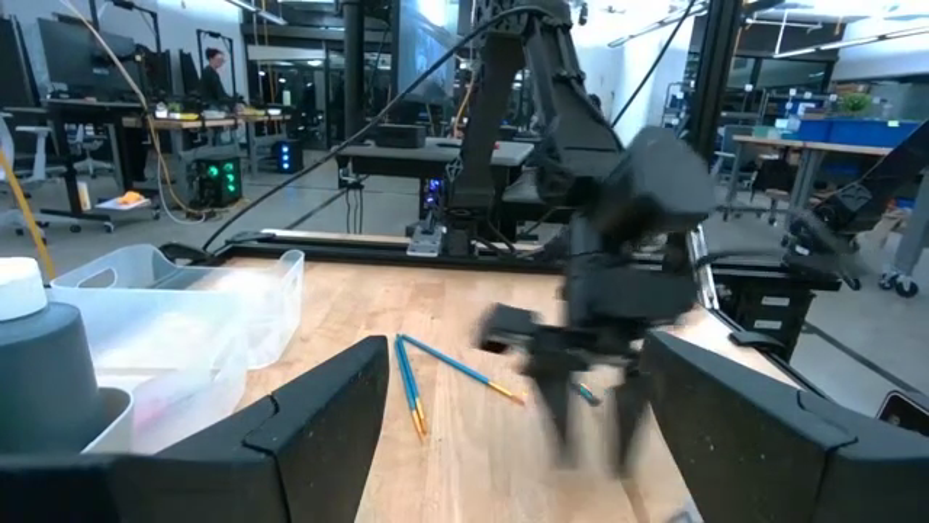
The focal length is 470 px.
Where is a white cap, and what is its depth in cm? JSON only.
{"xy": [23, 299], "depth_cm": 21.4}
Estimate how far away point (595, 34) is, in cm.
543.3
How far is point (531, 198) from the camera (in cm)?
109.2
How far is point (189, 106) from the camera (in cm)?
451.1
